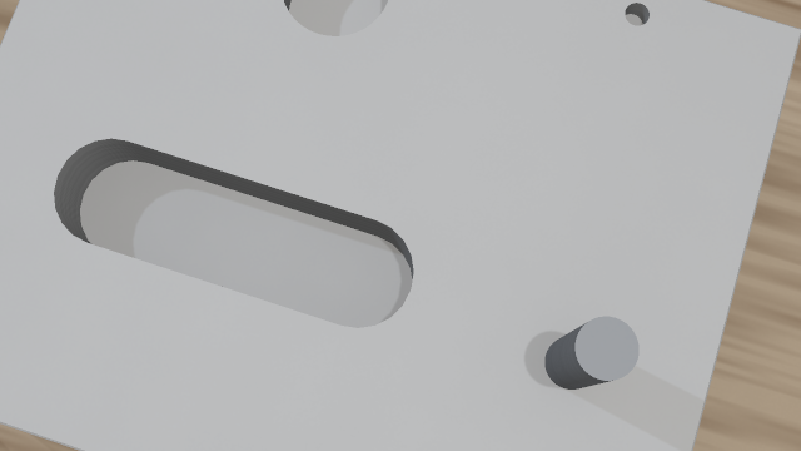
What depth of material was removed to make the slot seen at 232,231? around 2.2 cm
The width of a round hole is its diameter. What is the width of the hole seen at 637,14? around 0.7 cm
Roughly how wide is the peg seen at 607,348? around 1.4 cm
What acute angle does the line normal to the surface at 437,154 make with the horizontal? around 90 degrees
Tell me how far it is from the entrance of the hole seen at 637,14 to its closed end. around 0.8 cm
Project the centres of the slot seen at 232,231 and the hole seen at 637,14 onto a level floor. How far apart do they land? around 12.4 cm
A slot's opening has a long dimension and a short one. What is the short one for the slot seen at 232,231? around 2.9 cm
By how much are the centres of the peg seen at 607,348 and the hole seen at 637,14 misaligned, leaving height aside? around 9.7 cm
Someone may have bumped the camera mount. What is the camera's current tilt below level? around 78 degrees
